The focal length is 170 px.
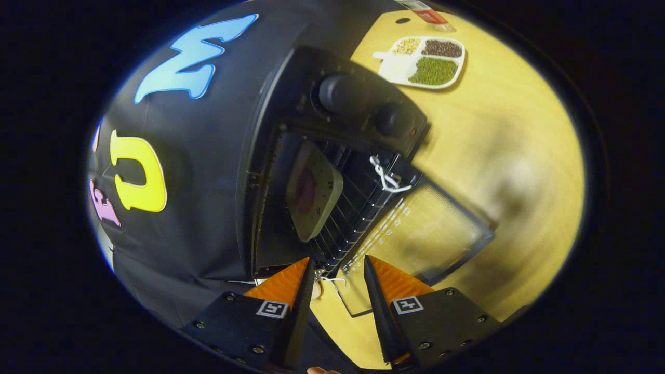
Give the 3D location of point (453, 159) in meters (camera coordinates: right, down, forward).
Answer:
(0.147, -0.043, 0.160)

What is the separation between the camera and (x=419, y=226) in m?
0.181

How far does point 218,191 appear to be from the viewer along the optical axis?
1.275ft

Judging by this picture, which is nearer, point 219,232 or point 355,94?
point 355,94

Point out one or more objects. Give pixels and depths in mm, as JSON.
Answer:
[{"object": "lowered door", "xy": [431, 234], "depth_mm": 164}]

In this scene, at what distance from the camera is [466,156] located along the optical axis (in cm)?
14.5

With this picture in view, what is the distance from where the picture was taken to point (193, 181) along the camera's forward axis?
33.2 centimetres

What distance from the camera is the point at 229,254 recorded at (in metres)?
0.491

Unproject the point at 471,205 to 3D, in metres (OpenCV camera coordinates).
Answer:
(0.159, 0.019, 0.140)

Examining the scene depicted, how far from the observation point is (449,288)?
0.062 m

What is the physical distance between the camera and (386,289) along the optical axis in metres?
0.085

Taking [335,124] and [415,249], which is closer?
[335,124]

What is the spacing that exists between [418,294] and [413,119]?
0.599 ft

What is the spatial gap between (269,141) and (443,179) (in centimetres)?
19.5

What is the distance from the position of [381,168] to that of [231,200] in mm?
434

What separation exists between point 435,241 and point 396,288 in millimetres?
109

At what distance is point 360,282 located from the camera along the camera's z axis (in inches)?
10.82
